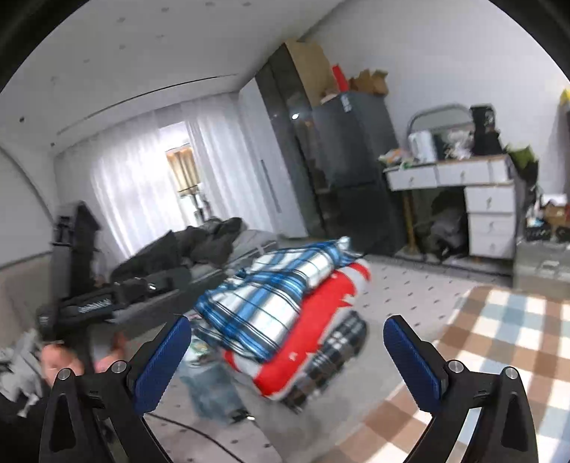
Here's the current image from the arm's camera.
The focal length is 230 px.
Please report the distance between the lens and the plaid shirt near (266, 300).
Answer:
28.1 cm
Find the real distance, not the image one, between the plaid shirt near (266, 300) and the red garment near (311, 334).
Answer:
7.8 cm
distance from pixel (411, 76) to pixel (382, 354)?
Answer:
205.6 cm
depth from camera for the red garment near (311, 334)
Answer:
28.8 cm
From the camera, how far is pixel (411, 76)?
Answer:
140.0 cm
From where this photo was taken, how far away is pixel (210, 141)?
Answer:
268.9 cm
Is pixel (382, 354) more distant from the camera than 30 cm? Reply YES or NO.
Answer:
YES
I'm trying to figure out how much farther back pixel (120, 91) is than pixel (230, 339). Any idea?
Answer:
130.5 cm
